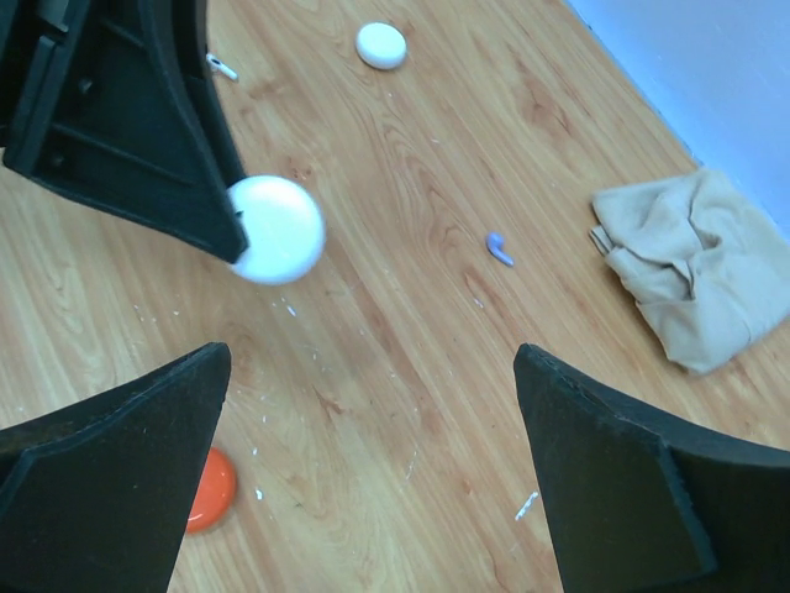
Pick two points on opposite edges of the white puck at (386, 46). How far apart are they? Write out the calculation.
Actual span: about 4.9 cm
Edges: (356, 46), (406, 46)
Span in pixels = 406 - 356 = 50 px
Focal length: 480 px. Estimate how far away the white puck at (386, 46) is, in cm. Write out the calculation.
Depth = focal length * actual span / span in pixels = 480 * 4.9 / 50 = 47.0 cm
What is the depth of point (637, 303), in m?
0.416
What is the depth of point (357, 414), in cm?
33.7
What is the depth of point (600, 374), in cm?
40.3
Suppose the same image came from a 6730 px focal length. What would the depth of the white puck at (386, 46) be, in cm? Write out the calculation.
Depth = focal length * actual span / span in pixels = 6730 * 4.9 / 50 = 659.5 cm
